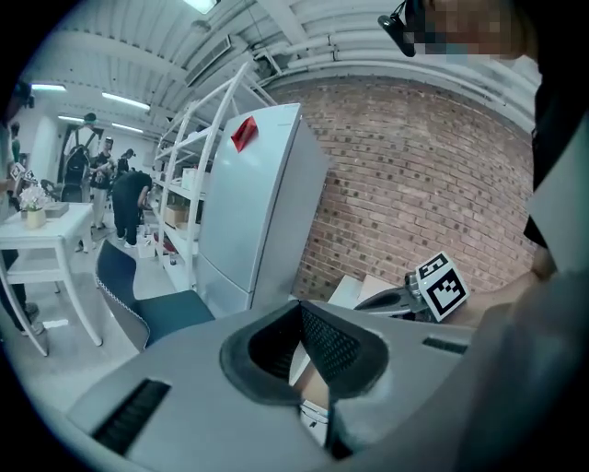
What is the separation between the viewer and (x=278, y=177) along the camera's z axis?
0.508 metres

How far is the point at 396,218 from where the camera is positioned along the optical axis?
2.590ft

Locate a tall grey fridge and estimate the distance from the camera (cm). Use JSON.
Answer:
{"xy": [261, 203], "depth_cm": 52.6}

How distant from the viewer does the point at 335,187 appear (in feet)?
3.194

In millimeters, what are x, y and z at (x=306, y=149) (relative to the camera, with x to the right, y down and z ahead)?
(56, -413, 616)

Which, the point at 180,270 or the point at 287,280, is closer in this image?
the point at 287,280

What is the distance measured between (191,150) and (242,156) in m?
1.112

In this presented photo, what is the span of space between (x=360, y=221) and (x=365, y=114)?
2.820 ft

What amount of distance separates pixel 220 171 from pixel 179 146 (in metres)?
0.879

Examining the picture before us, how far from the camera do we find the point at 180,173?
1674 mm

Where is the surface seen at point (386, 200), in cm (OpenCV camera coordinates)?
(60.7, -22.4, 81.2)

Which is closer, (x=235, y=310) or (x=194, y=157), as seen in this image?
(x=235, y=310)

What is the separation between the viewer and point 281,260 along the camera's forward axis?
0.762 meters

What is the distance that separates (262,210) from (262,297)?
47.4cm

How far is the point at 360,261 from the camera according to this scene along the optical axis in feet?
2.977

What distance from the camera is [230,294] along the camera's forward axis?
63.1 cm

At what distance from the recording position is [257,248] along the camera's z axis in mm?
545

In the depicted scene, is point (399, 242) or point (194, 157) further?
point (194, 157)
